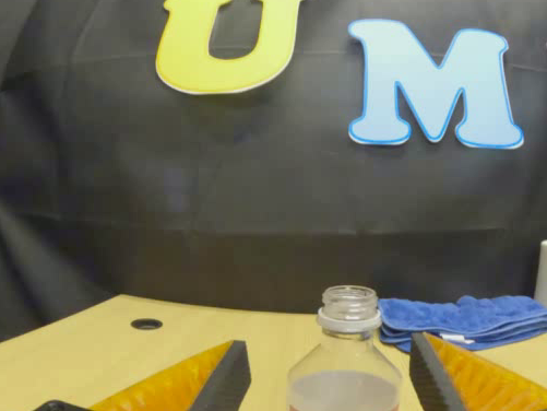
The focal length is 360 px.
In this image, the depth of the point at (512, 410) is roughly 6.8 cm.
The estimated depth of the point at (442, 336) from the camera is 45.7 cm.
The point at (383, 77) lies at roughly 63.2 cm from the camera.
